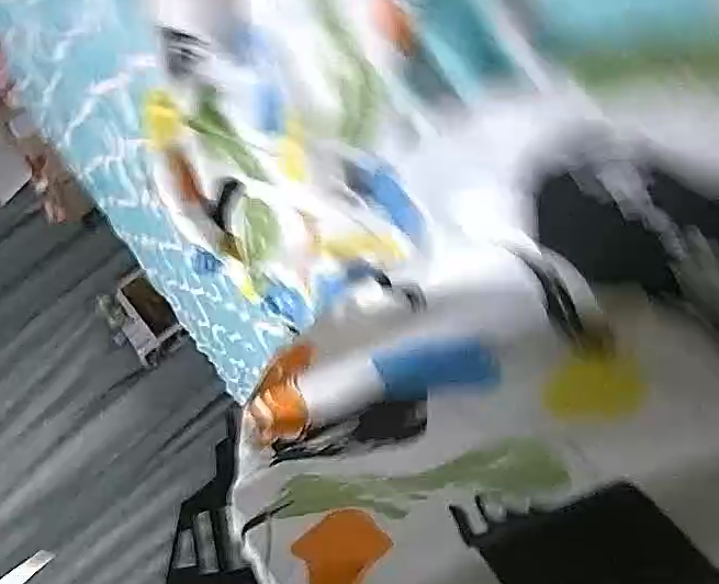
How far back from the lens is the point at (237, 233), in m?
0.546
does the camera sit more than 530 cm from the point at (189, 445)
Nope
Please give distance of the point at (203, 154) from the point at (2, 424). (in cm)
228.9
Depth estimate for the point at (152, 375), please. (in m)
2.513
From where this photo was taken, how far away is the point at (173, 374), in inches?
99.8
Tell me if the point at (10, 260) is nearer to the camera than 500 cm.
Yep
